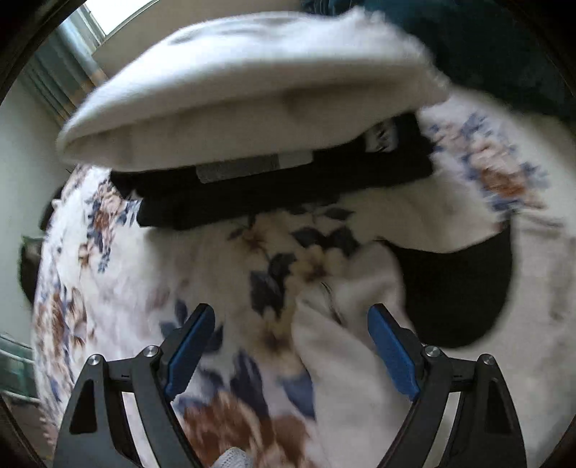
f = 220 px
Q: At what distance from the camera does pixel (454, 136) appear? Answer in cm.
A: about 17 cm
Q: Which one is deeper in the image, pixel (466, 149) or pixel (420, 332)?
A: pixel (466, 149)
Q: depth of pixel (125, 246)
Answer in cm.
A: about 20 cm
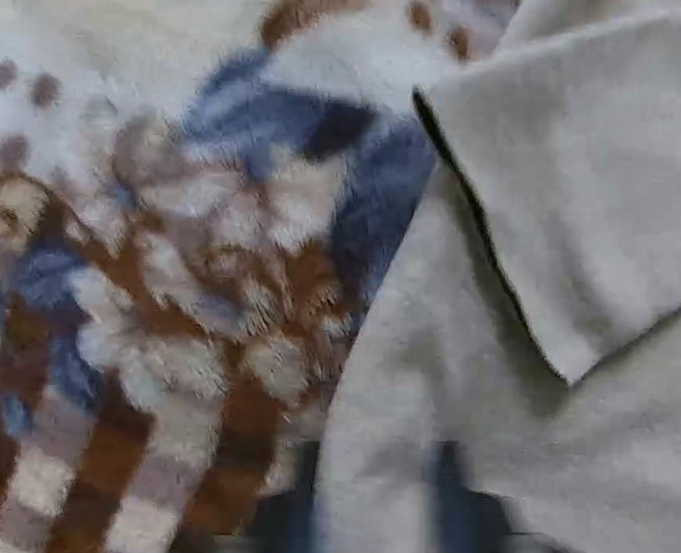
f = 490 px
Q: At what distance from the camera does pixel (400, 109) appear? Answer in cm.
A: about 12 cm
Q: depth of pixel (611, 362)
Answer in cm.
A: about 11 cm
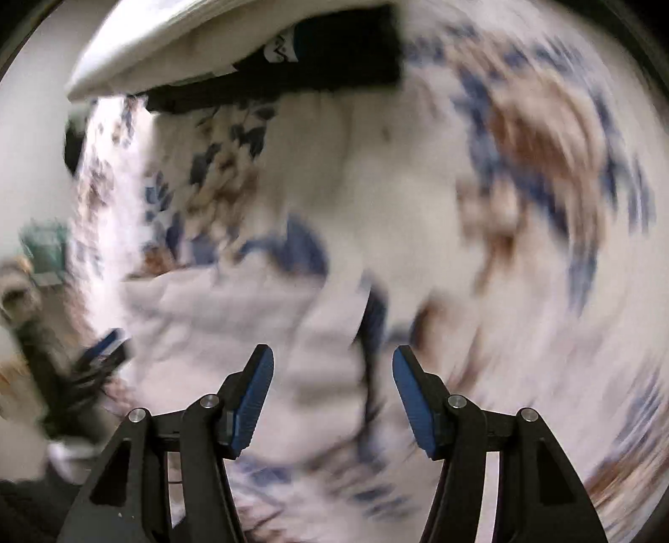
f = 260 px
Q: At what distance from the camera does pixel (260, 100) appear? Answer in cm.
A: about 21 cm
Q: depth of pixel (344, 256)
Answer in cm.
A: about 19 cm
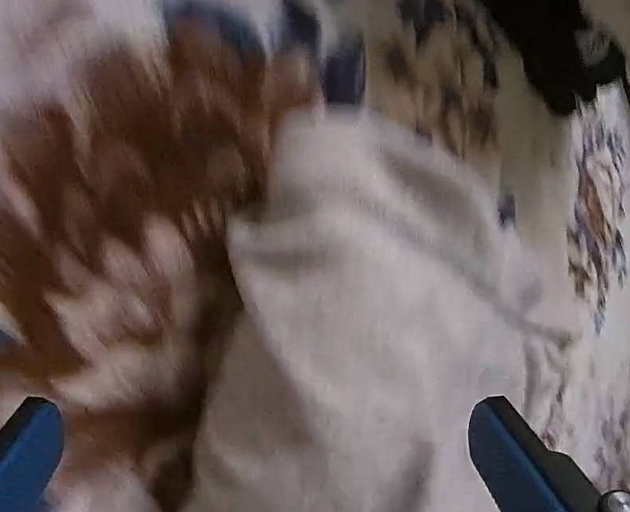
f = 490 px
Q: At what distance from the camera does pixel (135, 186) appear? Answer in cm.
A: about 13 cm
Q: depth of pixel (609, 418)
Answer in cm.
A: about 46 cm
